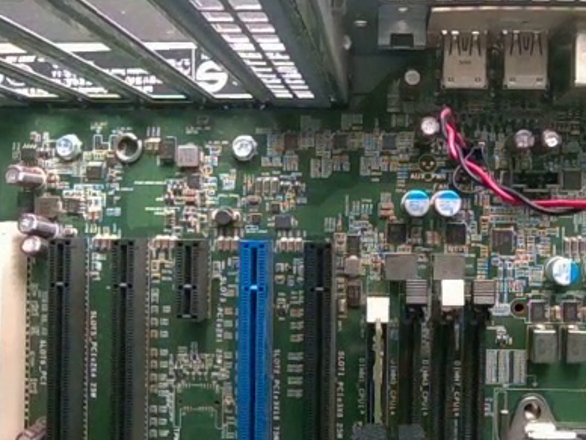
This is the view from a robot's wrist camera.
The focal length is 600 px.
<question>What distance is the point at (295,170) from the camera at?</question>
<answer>Somewhere near 19.4 cm.</answer>
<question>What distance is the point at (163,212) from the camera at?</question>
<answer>Somewhere near 20.1 cm.</answer>
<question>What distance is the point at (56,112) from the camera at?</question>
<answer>Somewhere near 20.6 cm.</answer>
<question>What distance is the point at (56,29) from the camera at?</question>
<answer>Somewhere near 18.1 cm.</answer>
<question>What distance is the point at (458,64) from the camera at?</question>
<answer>Somewhere near 17.1 cm.</answer>
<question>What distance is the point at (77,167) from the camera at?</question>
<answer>Somewhere near 20.5 cm.</answer>
